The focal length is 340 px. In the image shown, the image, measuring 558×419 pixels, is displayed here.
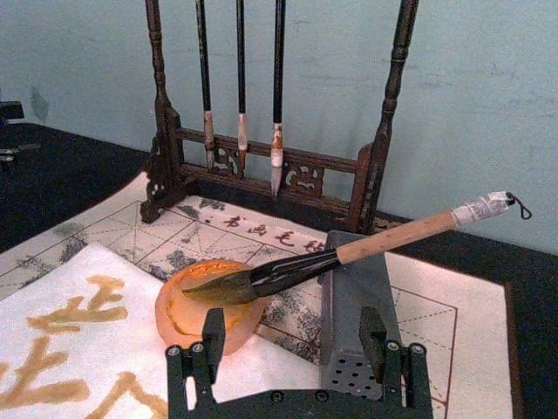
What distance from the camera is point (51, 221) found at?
16.89 inches

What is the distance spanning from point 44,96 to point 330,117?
63.4 cm

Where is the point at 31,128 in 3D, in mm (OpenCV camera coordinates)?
(-534, -176, 740)

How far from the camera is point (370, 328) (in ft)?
0.48

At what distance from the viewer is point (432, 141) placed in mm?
399

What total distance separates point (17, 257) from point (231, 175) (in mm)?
248

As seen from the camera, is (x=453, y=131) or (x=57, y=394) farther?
(x=453, y=131)

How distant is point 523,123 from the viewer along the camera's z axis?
13.77 inches

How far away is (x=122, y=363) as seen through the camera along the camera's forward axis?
25.9cm

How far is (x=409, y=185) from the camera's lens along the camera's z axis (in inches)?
17.14

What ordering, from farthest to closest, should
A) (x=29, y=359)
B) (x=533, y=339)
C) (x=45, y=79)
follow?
(x=45, y=79) → (x=533, y=339) → (x=29, y=359)

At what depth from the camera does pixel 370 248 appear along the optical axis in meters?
0.24

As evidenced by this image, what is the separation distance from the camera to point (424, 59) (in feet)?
1.20

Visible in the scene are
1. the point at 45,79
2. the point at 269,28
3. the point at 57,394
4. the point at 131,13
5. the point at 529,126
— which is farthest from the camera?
the point at 45,79

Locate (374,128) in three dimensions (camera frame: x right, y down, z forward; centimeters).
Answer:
(12.0, -10.0, 42.4)

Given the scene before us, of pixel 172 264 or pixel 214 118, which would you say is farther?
pixel 214 118

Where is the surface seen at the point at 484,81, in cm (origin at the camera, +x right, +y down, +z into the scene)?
(21.3, -13.2, 34.9)

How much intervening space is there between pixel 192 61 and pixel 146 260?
1.007 feet

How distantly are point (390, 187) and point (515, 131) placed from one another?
0.15 m

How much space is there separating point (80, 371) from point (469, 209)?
29.7 cm

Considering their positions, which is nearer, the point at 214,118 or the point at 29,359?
the point at 29,359

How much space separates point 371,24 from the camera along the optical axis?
14.69 inches

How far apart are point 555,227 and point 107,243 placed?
50.5cm
